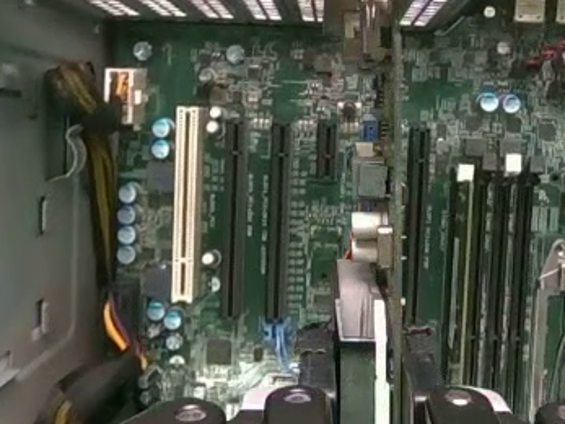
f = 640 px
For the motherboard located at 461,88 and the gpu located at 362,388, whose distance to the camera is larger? I'd go with the motherboard.
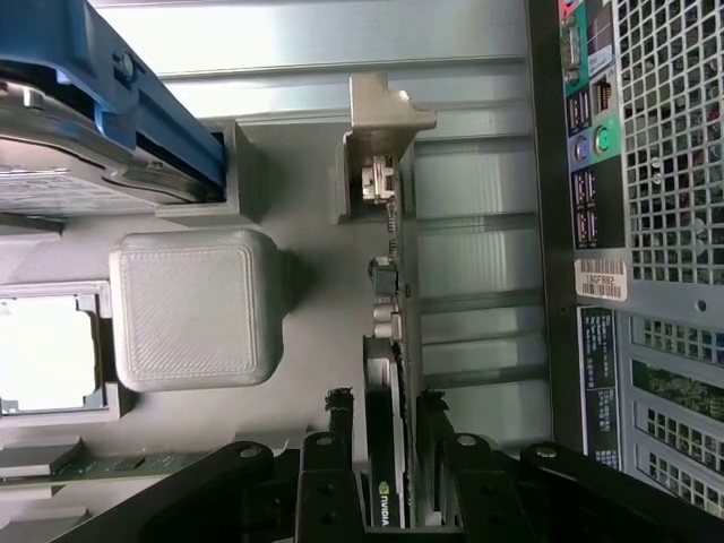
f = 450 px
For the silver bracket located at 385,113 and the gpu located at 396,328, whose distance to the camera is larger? I'd go with the gpu.
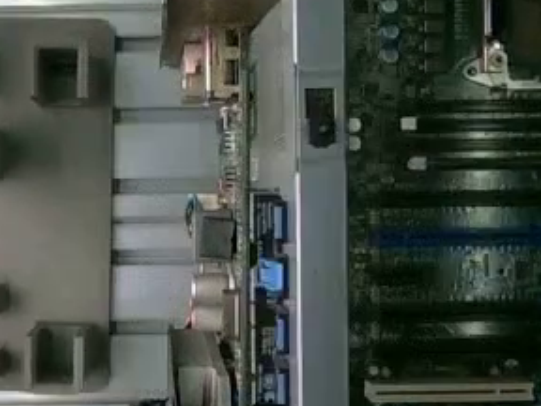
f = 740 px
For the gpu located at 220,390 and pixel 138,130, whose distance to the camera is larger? I'd go with pixel 138,130.
